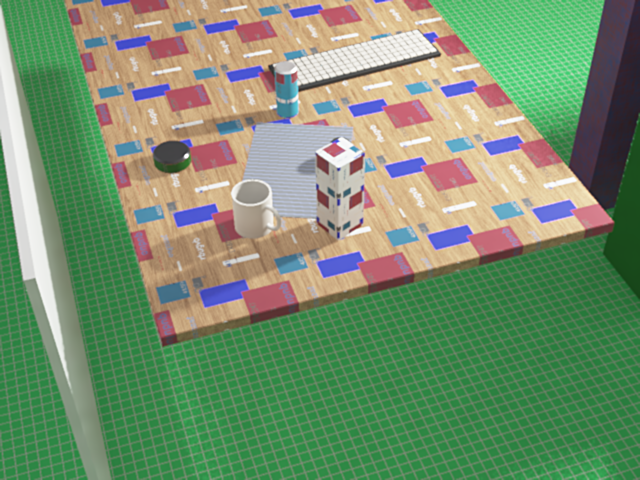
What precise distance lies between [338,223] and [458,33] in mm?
2633

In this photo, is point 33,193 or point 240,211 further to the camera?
point 33,193

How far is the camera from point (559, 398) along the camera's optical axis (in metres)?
2.854

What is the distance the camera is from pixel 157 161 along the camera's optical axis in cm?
214.1

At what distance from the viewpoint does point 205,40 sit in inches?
100.93

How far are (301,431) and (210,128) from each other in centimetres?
98.7

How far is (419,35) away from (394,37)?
0.068 meters

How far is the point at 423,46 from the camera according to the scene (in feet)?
8.197

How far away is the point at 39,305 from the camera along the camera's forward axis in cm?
163.5

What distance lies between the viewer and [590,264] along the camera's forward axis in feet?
10.705

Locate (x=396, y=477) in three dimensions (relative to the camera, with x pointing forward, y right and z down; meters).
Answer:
(2.663, 0.214, 0.664)

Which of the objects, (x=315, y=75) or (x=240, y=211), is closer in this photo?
(x=240, y=211)

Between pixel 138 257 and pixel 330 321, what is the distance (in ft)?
4.001

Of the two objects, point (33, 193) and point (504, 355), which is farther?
point (504, 355)

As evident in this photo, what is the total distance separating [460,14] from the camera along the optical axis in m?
4.473

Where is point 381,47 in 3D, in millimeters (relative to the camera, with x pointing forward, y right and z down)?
(2497, 161, -505)

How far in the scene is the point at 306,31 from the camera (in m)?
2.591

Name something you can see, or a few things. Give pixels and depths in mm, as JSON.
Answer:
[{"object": "box", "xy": [340, 188], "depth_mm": 1894}, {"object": "can", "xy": [172, 156], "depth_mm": 2145}]
